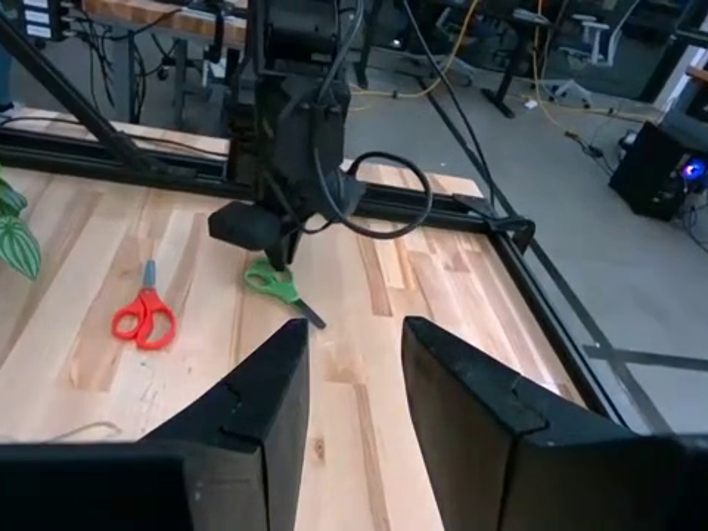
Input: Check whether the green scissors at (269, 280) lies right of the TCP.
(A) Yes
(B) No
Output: (B)
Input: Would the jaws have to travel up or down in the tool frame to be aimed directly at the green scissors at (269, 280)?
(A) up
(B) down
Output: (B)
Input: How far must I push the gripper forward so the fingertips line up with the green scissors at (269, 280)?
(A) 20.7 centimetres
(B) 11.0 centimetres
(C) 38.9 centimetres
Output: (C)
